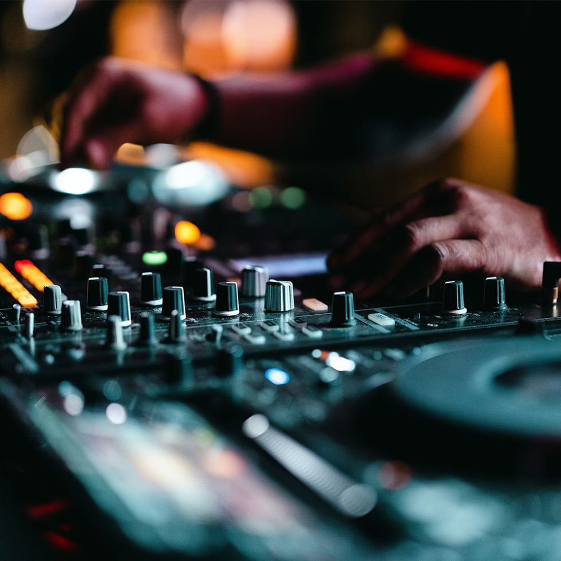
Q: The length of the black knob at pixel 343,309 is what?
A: The longest visible dimension of the black knob at pixel 343,309 is 0.019 metres.
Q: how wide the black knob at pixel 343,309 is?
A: The real-world width of the black knob at pixel 343,309 is close to 0.012 metres.
